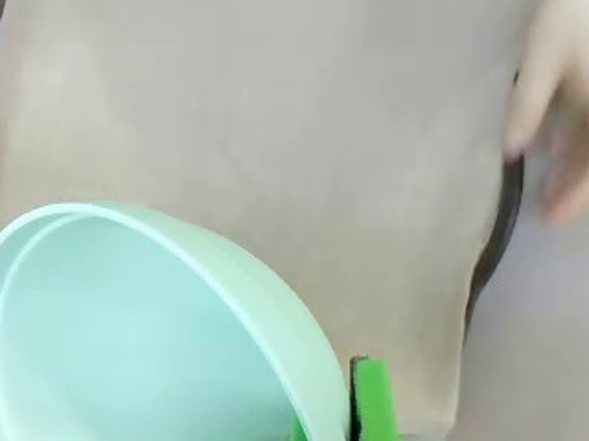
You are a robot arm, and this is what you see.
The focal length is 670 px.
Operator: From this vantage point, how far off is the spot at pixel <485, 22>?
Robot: 40.7 centimeters
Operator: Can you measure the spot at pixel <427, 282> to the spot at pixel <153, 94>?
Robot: 23.1 centimeters
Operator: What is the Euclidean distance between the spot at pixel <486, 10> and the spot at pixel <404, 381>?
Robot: 24.4 centimeters
